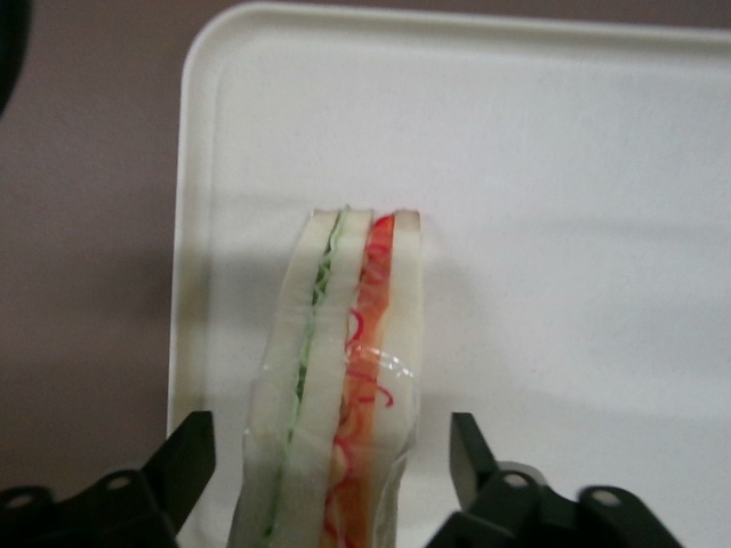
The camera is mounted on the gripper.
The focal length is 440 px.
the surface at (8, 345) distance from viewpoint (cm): 21.7
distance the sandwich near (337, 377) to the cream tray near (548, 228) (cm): 11.7
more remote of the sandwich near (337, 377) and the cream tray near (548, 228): cream tray
